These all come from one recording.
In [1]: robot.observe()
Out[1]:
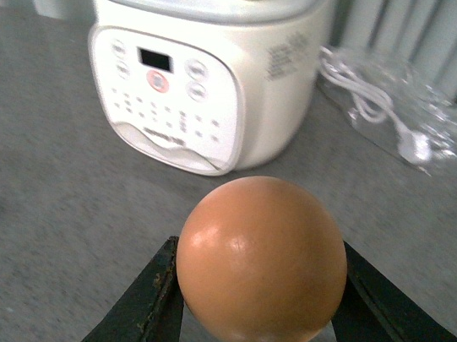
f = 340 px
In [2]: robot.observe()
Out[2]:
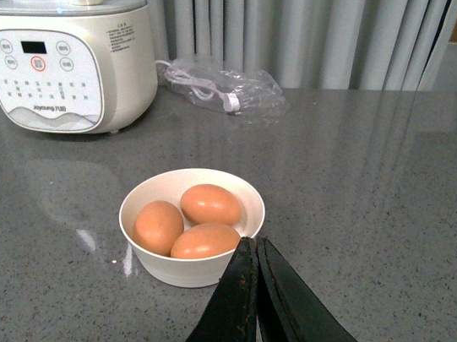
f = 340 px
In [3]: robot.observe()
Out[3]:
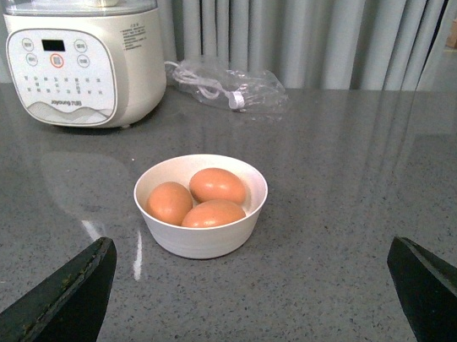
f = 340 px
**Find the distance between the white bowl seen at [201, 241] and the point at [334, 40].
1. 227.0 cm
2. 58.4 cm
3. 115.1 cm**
2. 58.4 cm

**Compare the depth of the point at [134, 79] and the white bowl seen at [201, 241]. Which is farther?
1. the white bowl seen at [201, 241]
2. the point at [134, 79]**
2. the point at [134, 79]

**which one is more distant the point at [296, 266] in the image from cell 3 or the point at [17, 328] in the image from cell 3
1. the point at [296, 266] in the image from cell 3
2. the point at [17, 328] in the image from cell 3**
1. the point at [296, 266] in the image from cell 3

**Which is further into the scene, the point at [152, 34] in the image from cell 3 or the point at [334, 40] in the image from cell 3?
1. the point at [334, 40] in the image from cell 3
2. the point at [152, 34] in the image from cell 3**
1. the point at [334, 40] in the image from cell 3

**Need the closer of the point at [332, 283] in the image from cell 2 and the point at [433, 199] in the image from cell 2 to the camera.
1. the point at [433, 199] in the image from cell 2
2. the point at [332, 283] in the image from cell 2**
2. the point at [332, 283] in the image from cell 2

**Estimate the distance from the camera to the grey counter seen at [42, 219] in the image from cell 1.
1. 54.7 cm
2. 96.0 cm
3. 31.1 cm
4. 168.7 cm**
3. 31.1 cm

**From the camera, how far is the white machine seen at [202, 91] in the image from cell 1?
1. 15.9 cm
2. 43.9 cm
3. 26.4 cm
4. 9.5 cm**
3. 26.4 cm

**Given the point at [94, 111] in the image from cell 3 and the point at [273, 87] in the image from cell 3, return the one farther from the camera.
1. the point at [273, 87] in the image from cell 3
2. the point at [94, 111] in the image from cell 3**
1. the point at [273, 87] in the image from cell 3

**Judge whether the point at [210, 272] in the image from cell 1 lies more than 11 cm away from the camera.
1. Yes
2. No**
2. No

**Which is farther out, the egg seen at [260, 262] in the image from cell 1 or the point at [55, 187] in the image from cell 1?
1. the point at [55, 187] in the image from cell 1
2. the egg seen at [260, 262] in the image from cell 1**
1. the point at [55, 187] in the image from cell 1

